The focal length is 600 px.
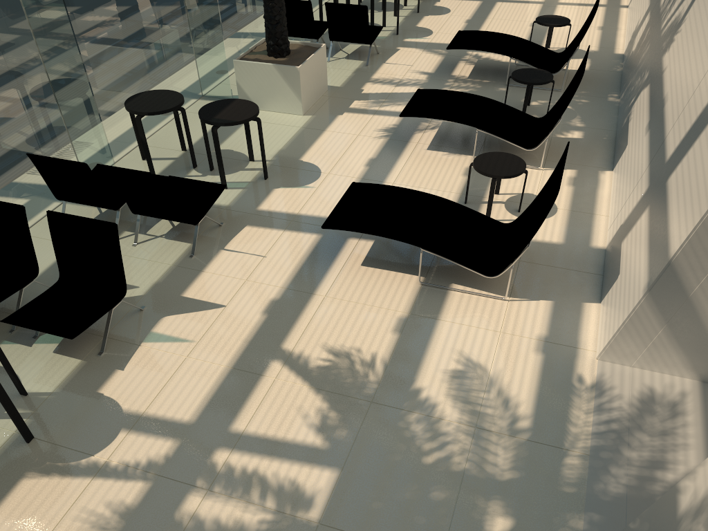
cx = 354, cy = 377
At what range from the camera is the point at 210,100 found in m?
8.98

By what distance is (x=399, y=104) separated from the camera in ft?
28.8

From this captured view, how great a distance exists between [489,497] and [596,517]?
2.29 ft

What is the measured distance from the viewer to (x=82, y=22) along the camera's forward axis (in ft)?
21.7

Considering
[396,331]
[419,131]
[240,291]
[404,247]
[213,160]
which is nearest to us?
[396,331]

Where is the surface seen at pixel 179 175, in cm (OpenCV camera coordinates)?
(-213, -247, 736)

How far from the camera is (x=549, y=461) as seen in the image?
14.1 ft

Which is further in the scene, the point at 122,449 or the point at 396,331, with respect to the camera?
the point at 396,331

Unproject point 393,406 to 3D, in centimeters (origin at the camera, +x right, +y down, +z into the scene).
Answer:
(30, 23, 468)

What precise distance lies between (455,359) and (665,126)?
3154mm

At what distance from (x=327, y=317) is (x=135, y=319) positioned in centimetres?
173

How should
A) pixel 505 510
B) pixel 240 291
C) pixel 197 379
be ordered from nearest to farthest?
pixel 505 510 → pixel 197 379 → pixel 240 291

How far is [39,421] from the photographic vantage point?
15.2 feet

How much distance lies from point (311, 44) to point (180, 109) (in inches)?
114

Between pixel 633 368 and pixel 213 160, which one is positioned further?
pixel 213 160

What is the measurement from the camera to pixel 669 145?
534cm

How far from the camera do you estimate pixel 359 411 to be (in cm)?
464

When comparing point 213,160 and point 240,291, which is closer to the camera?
point 240,291

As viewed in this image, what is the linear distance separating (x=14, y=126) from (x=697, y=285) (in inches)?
253

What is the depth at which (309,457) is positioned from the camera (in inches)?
171

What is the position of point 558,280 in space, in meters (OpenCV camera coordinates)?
(1.96, -0.93, 5.78)

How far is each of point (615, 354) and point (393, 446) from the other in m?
2.03

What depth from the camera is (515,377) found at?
16.0 feet
